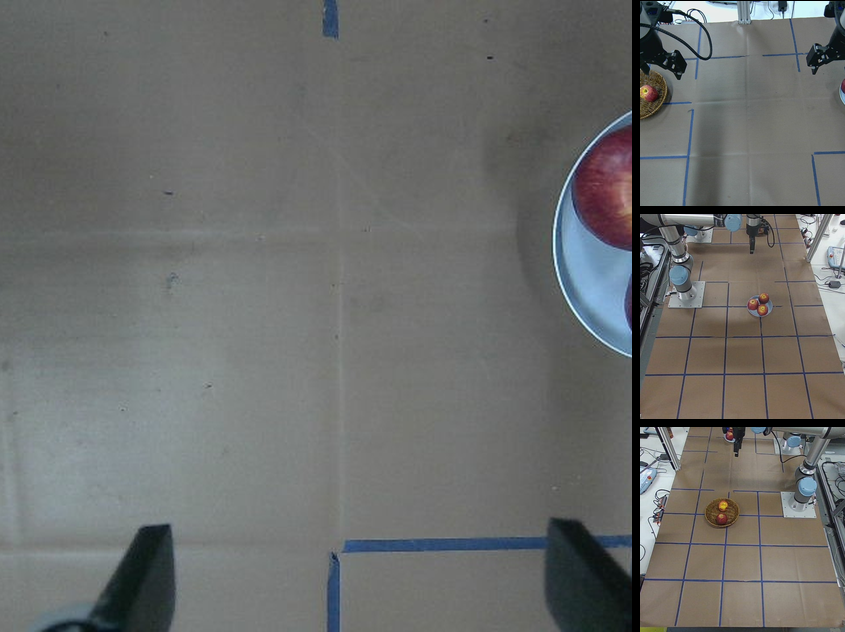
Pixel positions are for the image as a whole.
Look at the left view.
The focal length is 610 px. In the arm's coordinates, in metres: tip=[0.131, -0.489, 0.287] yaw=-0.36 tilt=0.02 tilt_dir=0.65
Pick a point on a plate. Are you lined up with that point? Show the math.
Plate: pixel (585, 290)
Where the gripper would land: (326, 361)
Offset right in the picture ≈ 0.185 m
Offset up in the picture ≈ 0.048 m
Picture right, in the arm's axes = (cos(yaw), sin(yaw)) = (cos(-0.36), sin(-0.36)) = (0.936, -0.352)
Picture up, in the arm's axes = (-sin(yaw), cos(yaw)) = (0.352, 0.936)
Move = offset right × picture right + offset up × picture up = 0.185 × (0.936, -0.352) + 0.048 × (0.352, 0.936) = (0.190, -0.020) m
New position = tip + move = (0.131, -0.489) + (0.190, -0.020) = (0.321, -0.509) m
Length of the move = √(0.190² + (-0.020)²) = 0.191 m
Lined up (within 0.02 m)? 0.191 ≥ 0.02, so no
